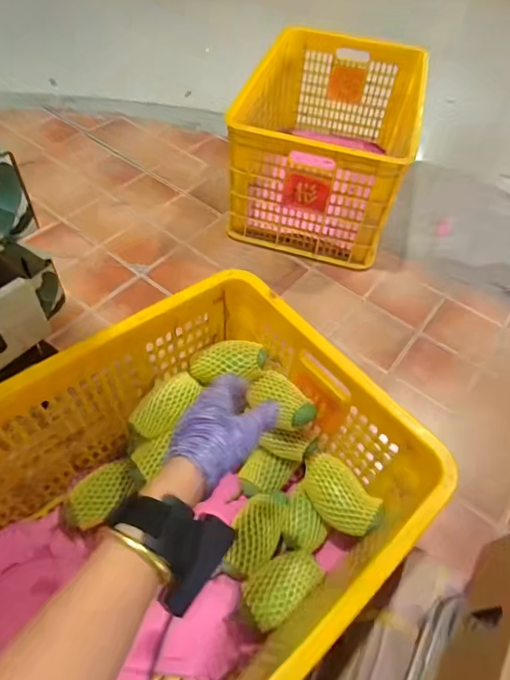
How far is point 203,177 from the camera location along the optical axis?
128.1 cm

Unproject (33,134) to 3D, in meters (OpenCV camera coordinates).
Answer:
(-0.714, -0.662, 1.353)

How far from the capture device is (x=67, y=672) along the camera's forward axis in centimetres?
22.4

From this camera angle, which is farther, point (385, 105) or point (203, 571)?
point (385, 105)

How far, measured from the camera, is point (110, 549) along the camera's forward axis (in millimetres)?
260

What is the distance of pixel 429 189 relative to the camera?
1.35m

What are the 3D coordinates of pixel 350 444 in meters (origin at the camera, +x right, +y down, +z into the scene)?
(0.141, 0.154, 0.618)

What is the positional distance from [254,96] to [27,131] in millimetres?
785

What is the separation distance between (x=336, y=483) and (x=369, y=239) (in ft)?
2.09

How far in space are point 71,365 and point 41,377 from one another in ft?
0.12

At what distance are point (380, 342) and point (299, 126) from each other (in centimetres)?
91.4

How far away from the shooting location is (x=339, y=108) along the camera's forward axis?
4.537ft

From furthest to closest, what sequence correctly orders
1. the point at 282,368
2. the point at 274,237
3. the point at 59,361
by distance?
1. the point at 274,237
2. the point at 282,368
3. the point at 59,361

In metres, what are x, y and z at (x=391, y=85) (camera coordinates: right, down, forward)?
(0.414, -0.775, 1.278)

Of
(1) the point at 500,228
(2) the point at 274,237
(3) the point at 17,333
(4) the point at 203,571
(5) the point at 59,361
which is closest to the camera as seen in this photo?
(4) the point at 203,571

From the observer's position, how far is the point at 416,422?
48.2cm

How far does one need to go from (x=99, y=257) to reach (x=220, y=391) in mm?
818

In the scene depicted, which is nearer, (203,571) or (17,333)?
(203,571)

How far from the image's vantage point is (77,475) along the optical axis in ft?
2.27

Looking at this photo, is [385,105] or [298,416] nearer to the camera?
[298,416]

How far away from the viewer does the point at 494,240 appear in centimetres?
130.0

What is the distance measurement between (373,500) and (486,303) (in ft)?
2.34

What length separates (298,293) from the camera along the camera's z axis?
1019 mm
